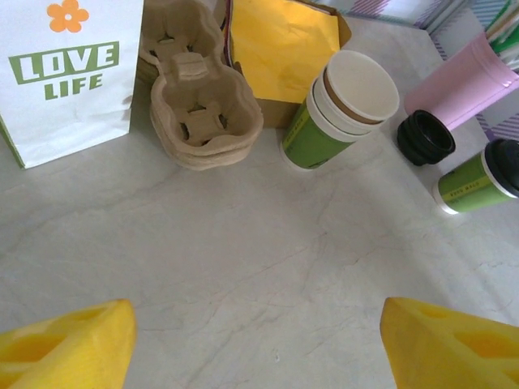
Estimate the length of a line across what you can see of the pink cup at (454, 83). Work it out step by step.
Real size ≈ 9.8 cm
Edges: (440, 65), (477, 112)
Size in pixels = sqrt((477 - 440)^2 + (112 - 65)^2) = 60 px
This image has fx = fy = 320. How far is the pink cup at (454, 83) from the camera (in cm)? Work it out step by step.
Depth = focal length * real size / size in pixels = 320 * 9.8 / 60 = 52.3 cm
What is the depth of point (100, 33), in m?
0.228
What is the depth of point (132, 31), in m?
0.243
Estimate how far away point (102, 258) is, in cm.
30.3
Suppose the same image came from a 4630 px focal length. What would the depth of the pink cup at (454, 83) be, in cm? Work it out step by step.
Depth = focal length * real size / size in pixels = 4630 * 9.8 / 60 = 756.2 cm
